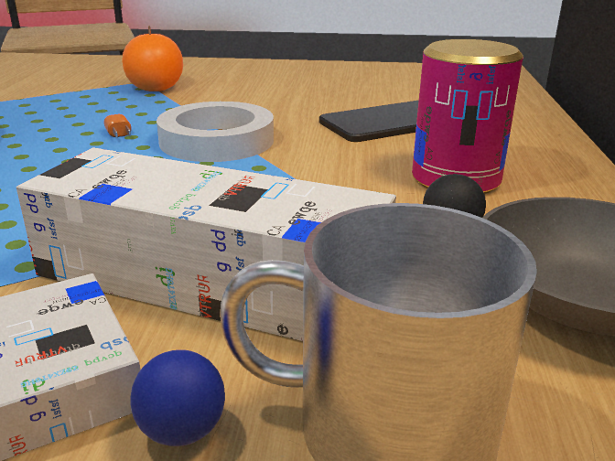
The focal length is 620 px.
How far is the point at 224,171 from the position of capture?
377 millimetres

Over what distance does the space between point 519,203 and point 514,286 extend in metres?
0.173

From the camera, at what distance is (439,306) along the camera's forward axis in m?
0.289

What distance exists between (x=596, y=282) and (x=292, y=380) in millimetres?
214

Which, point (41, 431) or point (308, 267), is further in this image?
point (41, 431)

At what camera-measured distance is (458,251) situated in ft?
0.893

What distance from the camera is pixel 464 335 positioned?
0.202m

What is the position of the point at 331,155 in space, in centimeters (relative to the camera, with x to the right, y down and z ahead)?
(2.2, -6.9, 57.5)

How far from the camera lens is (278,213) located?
1.070ft

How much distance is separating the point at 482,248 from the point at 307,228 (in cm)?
8.9

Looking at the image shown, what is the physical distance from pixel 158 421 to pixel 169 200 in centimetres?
13.3

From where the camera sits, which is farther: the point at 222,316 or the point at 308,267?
the point at 222,316

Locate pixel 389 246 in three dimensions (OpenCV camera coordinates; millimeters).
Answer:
(37, 7, 280)

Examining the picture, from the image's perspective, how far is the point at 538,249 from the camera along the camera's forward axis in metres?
0.402

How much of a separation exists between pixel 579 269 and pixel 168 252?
25.3cm

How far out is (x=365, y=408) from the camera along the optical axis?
0.731ft

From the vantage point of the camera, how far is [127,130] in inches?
23.82

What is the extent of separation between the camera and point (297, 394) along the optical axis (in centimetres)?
29.4

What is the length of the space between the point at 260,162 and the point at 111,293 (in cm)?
22.9

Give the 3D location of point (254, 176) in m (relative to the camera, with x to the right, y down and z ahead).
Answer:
(-0.032, -0.032, 0.370)
